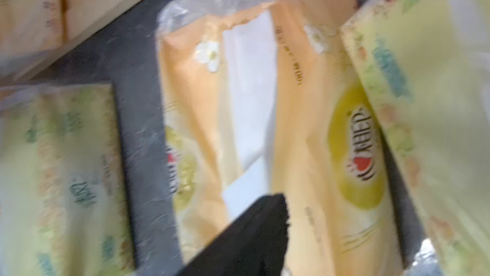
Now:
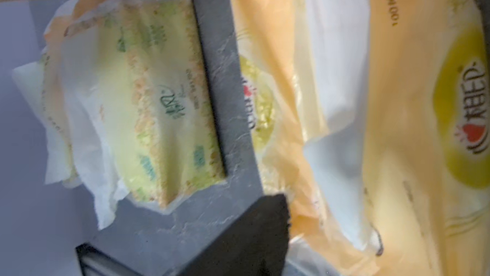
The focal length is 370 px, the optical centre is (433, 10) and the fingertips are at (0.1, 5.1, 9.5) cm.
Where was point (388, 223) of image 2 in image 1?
[295, 254]
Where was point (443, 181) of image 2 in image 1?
[337, 205]
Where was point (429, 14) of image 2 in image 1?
[322, 74]
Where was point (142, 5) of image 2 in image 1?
[60, 93]
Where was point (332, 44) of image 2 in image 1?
[248, 105]
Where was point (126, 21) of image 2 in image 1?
[40, 110]
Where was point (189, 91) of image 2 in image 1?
[103, 177]
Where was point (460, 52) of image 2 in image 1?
[348, 101]
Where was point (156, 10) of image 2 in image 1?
[74, 97]
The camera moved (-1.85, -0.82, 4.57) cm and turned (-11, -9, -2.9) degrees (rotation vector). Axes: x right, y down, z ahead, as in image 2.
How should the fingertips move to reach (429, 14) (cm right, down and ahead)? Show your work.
In image 1: (322, 74)
Lens distortion: small
Corrected for the turn = (322, 74) rotated by (11, 9, 2.9) degrees = (383, -3)
Shift in x = 383 − 429 = -46 px
Pixels from centre = 383 − 433 = -50 px
Depth = (focal length × move right − pixels from centre × move ahead) / shift = (370 × (-1.85) − (-50) × 4.57) / (-46) = (-684.5 − (-228.5)) / (-46) = -456 / (-46) = 9.9 cm
Right of the camera = (x − centre x) × depth / focal length = (429 − 433) × 9.9 / 370 = -0.1 cm
Down from the camera = (y − centre y) × depth / focal length = (14 − 10) × 9.9 / 370 = 0.1 cm
From the fingertips = (right, down, depth) − fingertips = (-0.1, 0.1, 9.9) − (0.1, 5.1, 9.5) = (-0.2, -5.0, 0.4) cm
Between the fingers? no
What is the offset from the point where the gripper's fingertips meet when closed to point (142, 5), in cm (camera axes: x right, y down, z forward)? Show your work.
In image 1: (60, 93)
Lens distortion: small
Corrected for the turn = (60, 93) rotated by (11, 9, 2.9) degrees = (165, 0)
Shift in x = 165 − 142 = 23 px
Pixels from centre = 165 − 433 = -268 px
Depth = (focal length × move right − pixels from centre × move ahead) / shift = (370 × (-1.85) − (-268) × 4.57) / 23 = (-684.5 − (-1224.76)) / 23 = 540.26 / 23 = 23.5 cm
Right of the camera = (x − centre x) × depth / focal length = (142 − 433) × 23.5 / 370 = -18.5 cm
Down from the camera = (y − centre y) × depth / focal length = (5 − 10) × 23.5 / 370 = -0.3 cm
From the fingertips = (right, down, depth) − fingertips = (-18.5, -0.3, 23.5) − (0.1, 5.1, 9.5) = (-18.6, -5.4, 14.0) cm
Between the fingers? no
